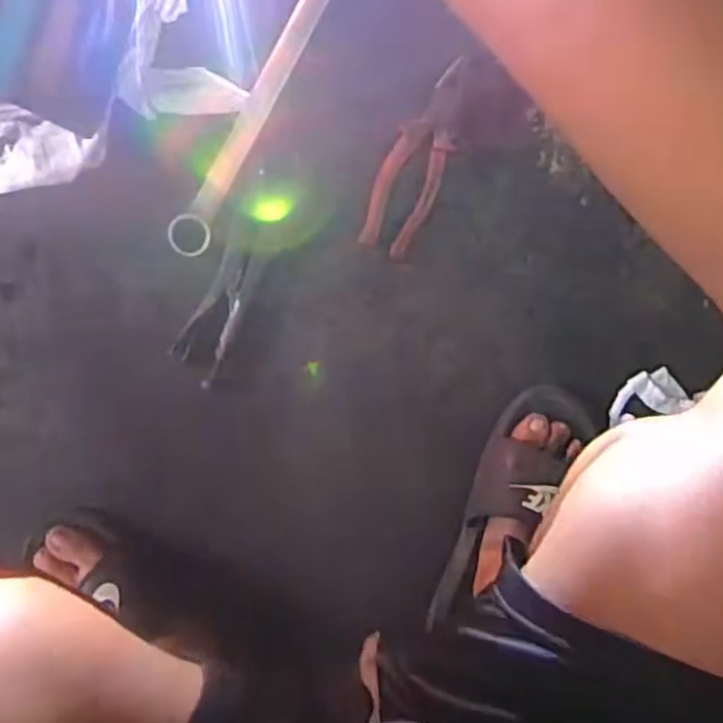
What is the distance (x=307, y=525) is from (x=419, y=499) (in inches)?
4.60

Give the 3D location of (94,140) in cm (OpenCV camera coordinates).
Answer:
(-24.2, -20.1, 67.3)

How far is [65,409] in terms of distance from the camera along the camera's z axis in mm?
699

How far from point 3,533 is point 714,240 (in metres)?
0.66

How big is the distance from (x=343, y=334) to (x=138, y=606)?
318 millimetres

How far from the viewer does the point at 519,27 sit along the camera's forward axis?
0.29 m

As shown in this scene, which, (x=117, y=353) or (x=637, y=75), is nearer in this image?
(x=637, y=75)

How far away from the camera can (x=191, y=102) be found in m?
0.70

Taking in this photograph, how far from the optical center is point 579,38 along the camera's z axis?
280mm

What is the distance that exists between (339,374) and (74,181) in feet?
1.00

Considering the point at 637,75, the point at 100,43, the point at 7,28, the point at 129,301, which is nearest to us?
the point at 637,75

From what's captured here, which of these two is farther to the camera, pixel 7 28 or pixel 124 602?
pixel 124 602

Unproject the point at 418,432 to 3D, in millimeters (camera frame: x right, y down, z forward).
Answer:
(58, 73, 757)

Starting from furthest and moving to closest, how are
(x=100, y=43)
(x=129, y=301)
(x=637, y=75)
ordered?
(x=129, y=301) > (x=100, y=43) > (x=637, y=75)

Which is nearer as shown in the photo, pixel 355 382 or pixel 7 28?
pixel 7 28

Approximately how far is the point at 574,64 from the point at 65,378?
1.848 ft

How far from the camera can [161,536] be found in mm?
693

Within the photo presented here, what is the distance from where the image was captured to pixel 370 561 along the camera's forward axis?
0.74 metres

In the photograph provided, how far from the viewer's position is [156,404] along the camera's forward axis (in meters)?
0.70

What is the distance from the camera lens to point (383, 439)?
2.453 feet

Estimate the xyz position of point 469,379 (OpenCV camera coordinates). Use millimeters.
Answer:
(112, 19, 764)

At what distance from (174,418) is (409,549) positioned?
26.8 centimetres

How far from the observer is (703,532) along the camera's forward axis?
29.7 centimetres
